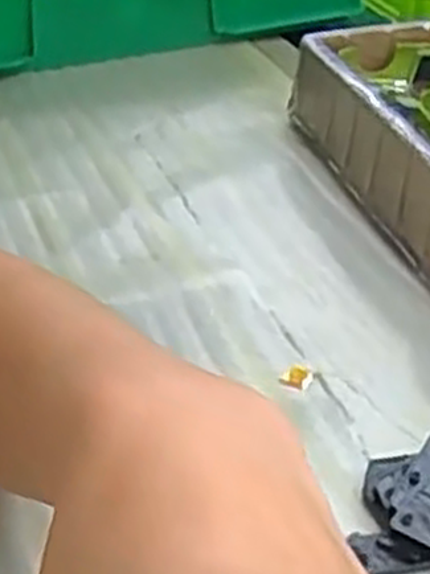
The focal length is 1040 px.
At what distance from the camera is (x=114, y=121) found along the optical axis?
1.968 ft

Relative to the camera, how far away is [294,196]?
0.52 metres

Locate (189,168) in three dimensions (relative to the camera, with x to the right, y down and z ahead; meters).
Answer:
(-0.013, -0.063, 0.548)

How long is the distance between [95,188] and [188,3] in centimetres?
20.1

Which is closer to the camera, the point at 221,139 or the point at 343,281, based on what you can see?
the point at 343,281

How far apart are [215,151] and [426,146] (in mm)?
144

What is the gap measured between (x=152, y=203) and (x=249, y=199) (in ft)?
0.16

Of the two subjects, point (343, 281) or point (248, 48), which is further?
point (248, 48)

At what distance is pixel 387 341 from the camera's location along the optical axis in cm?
42.1

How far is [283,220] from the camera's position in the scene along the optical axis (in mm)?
507

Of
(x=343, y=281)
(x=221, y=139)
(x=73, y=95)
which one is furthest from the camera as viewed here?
(x=73, y=95)

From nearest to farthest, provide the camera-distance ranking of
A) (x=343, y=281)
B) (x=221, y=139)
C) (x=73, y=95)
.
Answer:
1. (x=343, y=281)
2. (x=221, y=139)
3. (x=73, y=95)

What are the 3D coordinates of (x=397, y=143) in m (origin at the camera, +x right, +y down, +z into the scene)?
(0.085, -0.066, 0.473)

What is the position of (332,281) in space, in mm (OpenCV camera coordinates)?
(53, -3, 462)

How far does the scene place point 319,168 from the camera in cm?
54.2

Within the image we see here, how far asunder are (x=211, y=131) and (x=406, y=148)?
149mm

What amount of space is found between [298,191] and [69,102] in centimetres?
17.6

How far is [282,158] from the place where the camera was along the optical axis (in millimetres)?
554

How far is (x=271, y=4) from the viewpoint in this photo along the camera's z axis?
724 millimetres

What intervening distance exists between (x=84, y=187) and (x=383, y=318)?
185mm

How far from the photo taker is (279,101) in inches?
23.70

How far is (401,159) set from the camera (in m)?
0.47
